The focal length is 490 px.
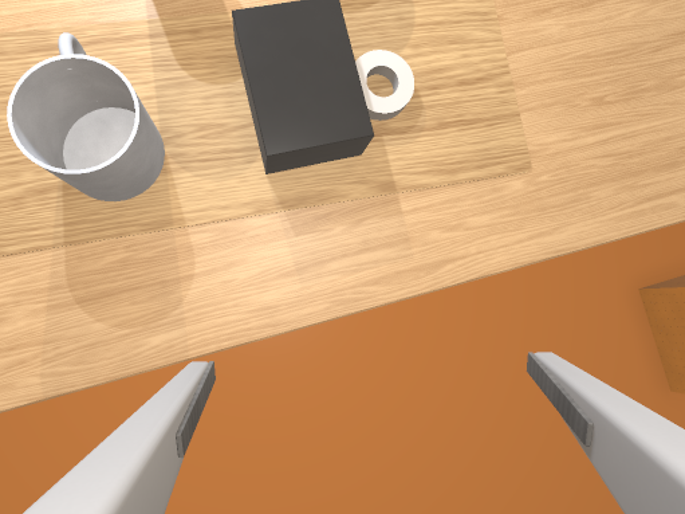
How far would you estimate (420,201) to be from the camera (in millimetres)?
487

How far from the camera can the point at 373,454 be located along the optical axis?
134.6 centimetres

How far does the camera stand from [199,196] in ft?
1.476

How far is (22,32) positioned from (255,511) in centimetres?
121.1

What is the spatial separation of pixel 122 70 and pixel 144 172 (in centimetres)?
11.8

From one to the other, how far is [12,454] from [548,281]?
151.3 cm

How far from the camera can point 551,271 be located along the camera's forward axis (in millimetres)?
1484

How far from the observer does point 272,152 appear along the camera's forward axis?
406 millimetres

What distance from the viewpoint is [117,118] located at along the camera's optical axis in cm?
44.0

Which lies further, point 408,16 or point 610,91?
point 610,91

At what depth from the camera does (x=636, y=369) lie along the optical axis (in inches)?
58.99

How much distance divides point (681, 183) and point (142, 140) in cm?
54.7

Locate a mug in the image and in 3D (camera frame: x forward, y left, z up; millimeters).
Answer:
(86, 125), at (435, 232, 119)

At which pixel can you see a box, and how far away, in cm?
(302, 82), 41.6 cm

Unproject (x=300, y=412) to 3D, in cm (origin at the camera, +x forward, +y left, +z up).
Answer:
(132.4, 11.3, -41.7)

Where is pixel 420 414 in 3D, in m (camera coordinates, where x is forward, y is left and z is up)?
(1.377, -0.215, -0.435)

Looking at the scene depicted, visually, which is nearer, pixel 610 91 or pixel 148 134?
pixel 148 134

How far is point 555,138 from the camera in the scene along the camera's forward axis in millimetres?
518
